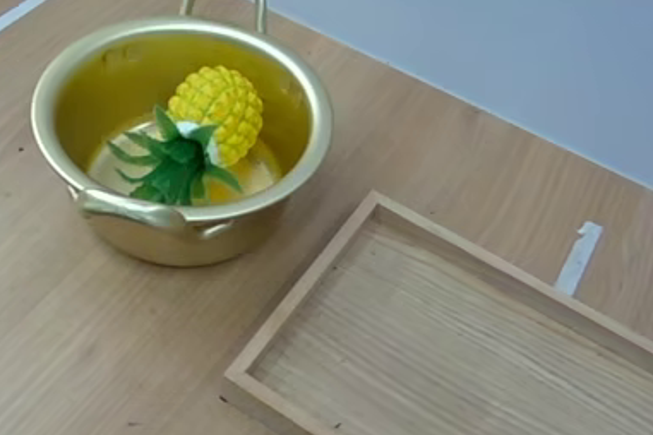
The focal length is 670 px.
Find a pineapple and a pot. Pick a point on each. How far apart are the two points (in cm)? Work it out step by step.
Pineapple: at (209, 129), depth ≈ 37.8 cm
Pot: at (103, 86), depth ≈ 41.3 cm
Gap in the image plane ≈ 7.7 cm
Depth gap = 41.3 - 37.8 = 3.5 cm
Total distance = √(gap in the image plane² + depth gap²) = √(7.7² + 3.5²) = 8.5 cm
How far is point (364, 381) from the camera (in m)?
0.356
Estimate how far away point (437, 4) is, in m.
0.461
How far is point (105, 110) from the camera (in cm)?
42.2
